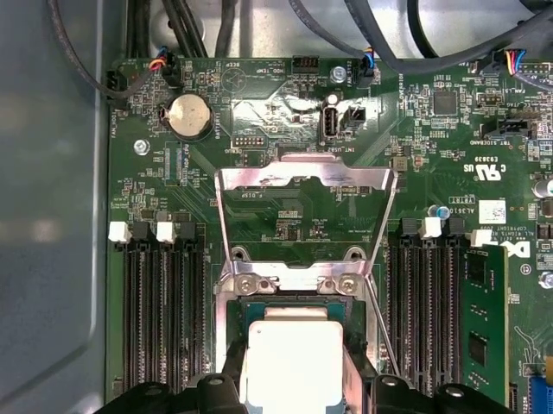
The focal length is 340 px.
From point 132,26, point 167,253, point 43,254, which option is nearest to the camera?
point 43,254

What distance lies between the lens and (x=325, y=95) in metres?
0.17

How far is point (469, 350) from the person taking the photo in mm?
151

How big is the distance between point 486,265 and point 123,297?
16.2cm

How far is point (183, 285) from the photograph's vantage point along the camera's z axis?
161 mm

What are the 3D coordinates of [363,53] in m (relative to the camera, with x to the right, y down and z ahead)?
(0.036, -0.066, 0.141)

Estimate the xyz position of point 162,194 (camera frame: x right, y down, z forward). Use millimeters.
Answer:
(-54, -8, 165)

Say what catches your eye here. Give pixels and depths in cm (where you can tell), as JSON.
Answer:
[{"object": "raised load plate", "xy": [301, 174]}, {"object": "cpu", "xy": [289, 354], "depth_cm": 14.8}]

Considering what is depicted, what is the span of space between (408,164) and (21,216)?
0.16m

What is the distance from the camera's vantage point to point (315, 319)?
0.15 metres

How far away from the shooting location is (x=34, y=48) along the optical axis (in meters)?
0.12

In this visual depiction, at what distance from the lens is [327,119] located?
0.509ft

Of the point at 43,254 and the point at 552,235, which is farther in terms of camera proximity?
the point at 552,235

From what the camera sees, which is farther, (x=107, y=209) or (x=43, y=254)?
(x=107, y=209)

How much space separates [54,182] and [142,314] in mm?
71

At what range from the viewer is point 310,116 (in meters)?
0.17

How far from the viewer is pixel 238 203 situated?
165mm

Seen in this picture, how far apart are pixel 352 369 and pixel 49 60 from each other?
0.17m
